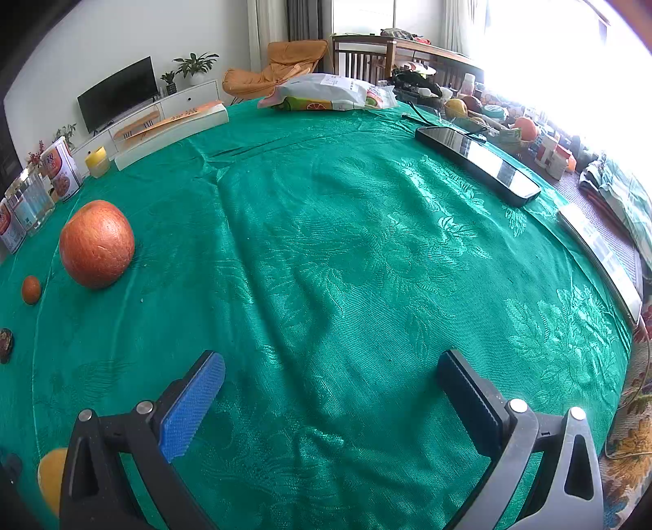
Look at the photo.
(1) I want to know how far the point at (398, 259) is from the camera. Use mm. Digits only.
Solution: 145
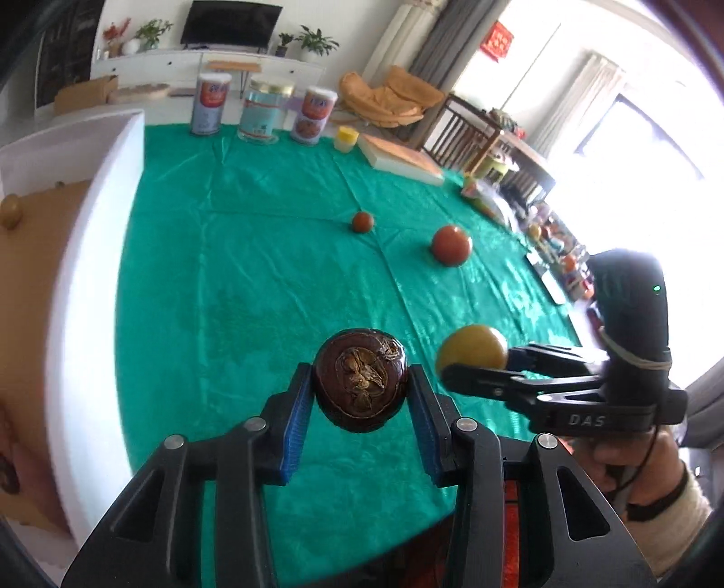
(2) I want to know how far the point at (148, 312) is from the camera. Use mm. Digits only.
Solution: 204
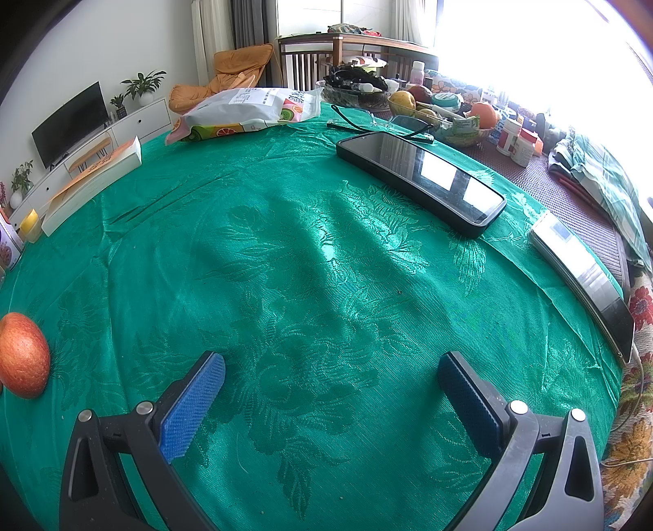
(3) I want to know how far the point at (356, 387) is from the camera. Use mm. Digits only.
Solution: 104
